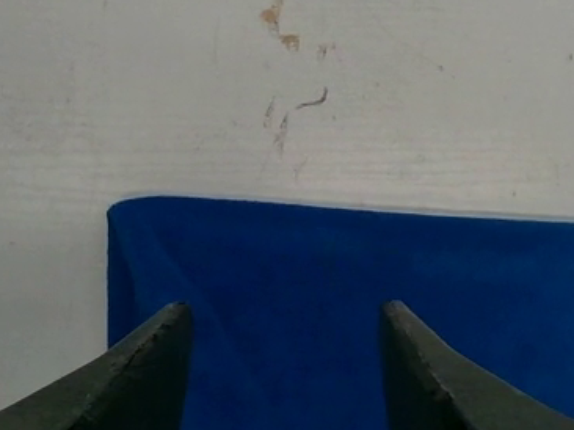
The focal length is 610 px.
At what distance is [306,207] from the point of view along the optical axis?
26.7 cm

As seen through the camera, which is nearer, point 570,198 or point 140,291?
point 140,291

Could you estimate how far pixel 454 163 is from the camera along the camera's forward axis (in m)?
0.276

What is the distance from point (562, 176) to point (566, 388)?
9.8 cm

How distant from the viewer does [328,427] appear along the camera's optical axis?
10.36 inches

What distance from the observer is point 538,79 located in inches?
11.09

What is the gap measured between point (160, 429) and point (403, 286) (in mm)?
171

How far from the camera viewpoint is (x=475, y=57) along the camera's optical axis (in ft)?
0.913

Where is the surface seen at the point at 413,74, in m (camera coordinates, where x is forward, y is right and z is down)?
(0.274, 0.058, -0.064)

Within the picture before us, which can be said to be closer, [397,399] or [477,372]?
[477,372]

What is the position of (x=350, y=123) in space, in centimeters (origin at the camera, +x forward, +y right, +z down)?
(27.1, 2.8, -4.1)

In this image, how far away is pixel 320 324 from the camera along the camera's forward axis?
265 millimetres

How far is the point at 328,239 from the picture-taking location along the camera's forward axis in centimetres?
26.8

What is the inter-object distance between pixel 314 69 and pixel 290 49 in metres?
0.014

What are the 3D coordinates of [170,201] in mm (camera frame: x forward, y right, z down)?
(260, -49, -6)

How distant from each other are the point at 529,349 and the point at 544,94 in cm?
11.9

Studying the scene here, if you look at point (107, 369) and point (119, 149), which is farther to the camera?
point (119, 149)

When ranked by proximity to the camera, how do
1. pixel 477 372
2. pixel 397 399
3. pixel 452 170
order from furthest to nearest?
pixel 452 170 → pixel 397 399 → pixel 477 372

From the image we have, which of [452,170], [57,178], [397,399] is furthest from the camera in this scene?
[452,170]

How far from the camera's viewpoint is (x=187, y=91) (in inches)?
10.33

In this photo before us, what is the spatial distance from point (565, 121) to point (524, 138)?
0.075 ft

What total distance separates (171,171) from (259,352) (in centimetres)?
8.5

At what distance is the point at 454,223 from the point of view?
10.79 inches
